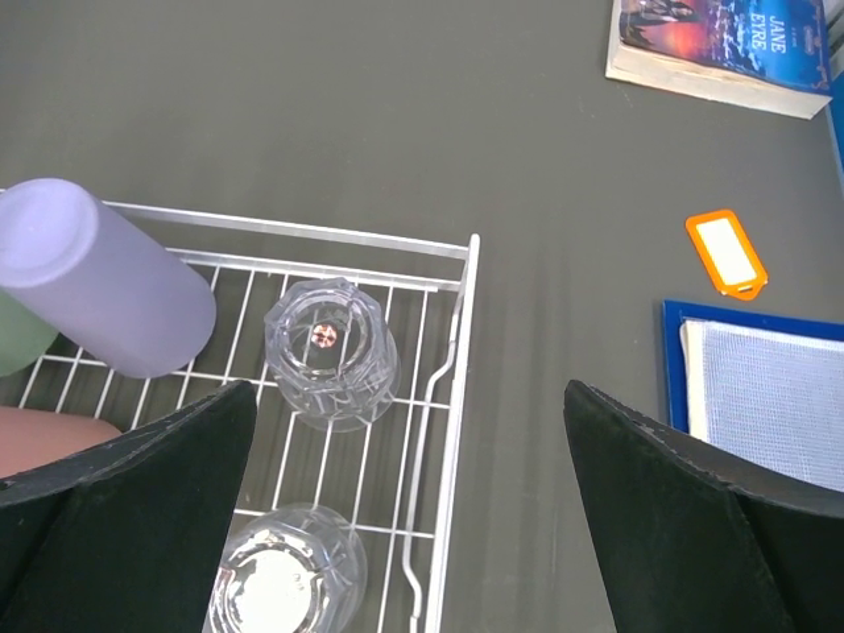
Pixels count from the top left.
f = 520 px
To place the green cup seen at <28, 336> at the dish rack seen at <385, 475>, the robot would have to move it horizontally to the right in the image.
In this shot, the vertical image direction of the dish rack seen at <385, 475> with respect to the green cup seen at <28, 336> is down.
